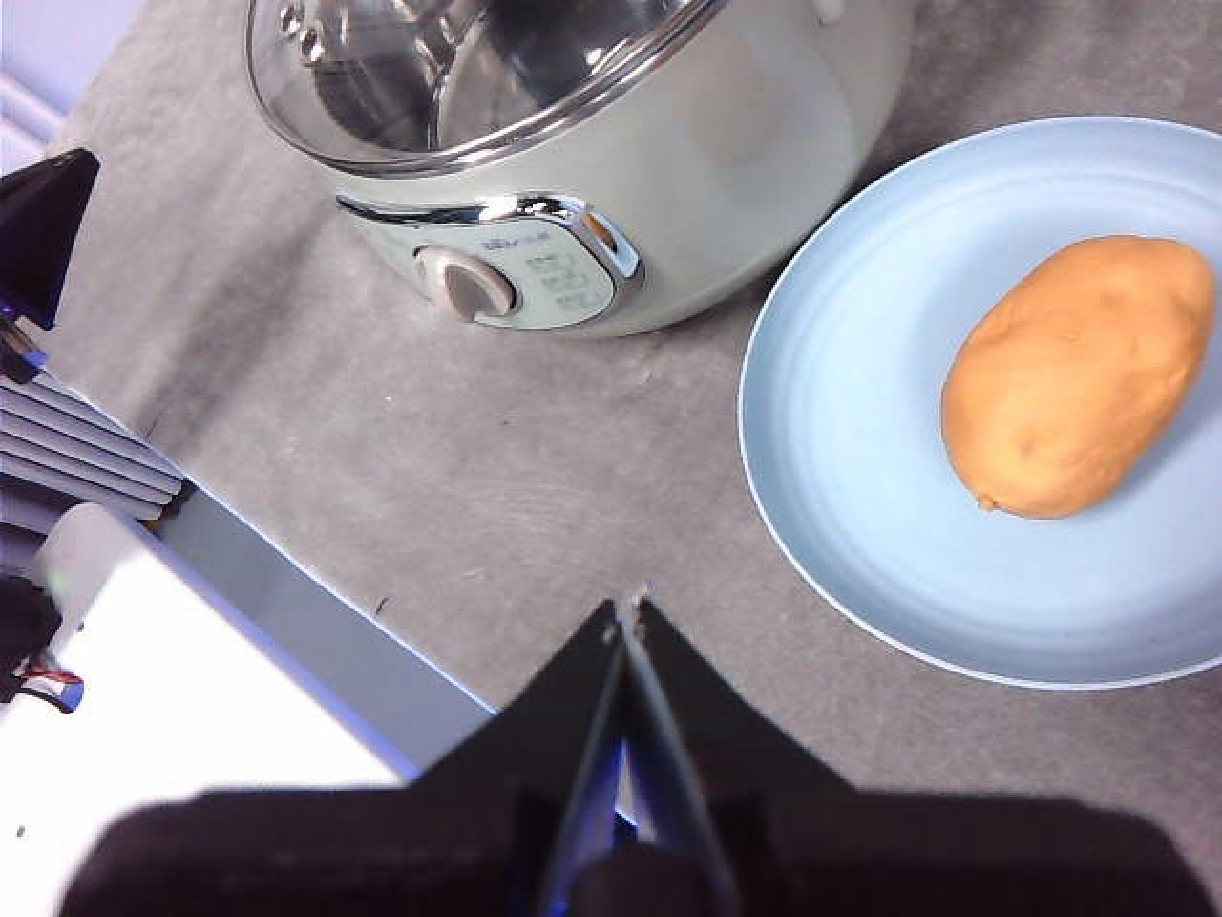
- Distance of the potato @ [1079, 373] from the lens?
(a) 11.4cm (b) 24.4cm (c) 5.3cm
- b
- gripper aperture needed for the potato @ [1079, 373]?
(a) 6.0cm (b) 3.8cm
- a
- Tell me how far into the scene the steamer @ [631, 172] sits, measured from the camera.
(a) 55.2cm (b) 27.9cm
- b
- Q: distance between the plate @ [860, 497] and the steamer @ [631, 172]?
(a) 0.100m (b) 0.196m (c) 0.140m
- c
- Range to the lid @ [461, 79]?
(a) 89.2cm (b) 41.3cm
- b
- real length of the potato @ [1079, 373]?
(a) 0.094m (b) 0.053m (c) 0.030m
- a
